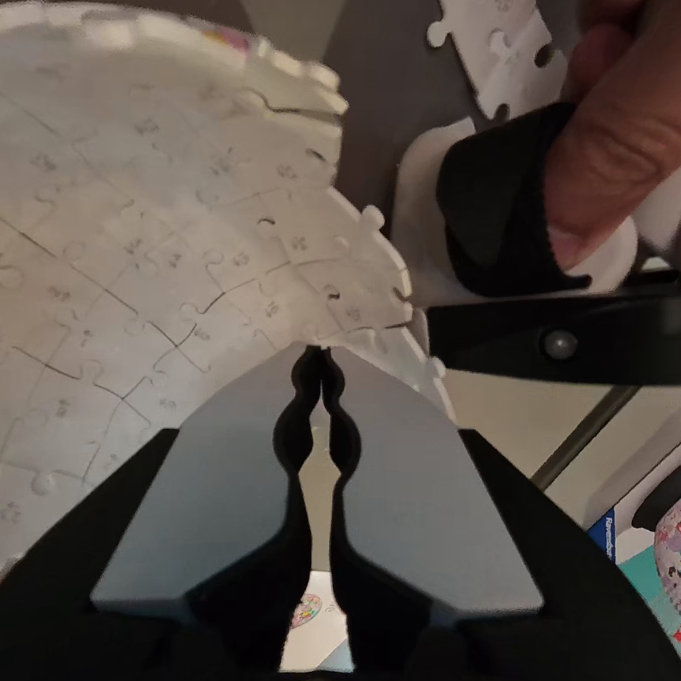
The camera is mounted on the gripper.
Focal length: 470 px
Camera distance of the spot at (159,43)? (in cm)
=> 6.7 cm
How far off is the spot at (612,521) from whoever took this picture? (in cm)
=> 34.4 cm
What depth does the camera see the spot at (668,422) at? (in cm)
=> 30.3 cm
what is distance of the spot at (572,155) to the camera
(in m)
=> 0.092 m
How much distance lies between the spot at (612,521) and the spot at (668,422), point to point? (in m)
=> 0.093 m
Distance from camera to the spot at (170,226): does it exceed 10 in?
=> No
